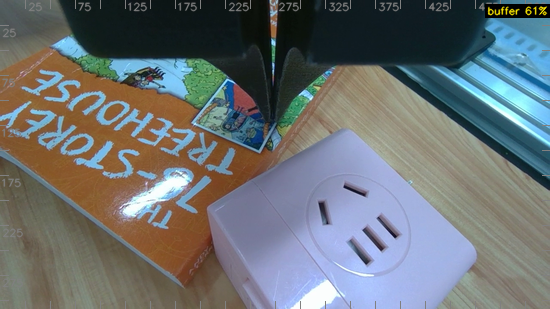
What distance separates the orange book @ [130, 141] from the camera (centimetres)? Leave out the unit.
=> 12.9
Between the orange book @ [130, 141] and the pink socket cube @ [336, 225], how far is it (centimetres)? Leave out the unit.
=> 10.0
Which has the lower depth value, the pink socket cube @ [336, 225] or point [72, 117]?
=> pink socket cube @ [336, 225]
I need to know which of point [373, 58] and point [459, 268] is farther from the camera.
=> point [459, 268]
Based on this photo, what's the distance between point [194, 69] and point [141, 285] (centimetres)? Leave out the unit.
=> 11.3
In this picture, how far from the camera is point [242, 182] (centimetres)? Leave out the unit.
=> 12.6
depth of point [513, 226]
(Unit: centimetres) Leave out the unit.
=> 15.5
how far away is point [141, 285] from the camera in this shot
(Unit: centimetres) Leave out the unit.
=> 11.9
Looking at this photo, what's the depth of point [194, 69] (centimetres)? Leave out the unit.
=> 15.9
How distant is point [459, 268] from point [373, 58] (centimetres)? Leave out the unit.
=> 8.0
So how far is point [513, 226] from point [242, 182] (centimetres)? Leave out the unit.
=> 15.4
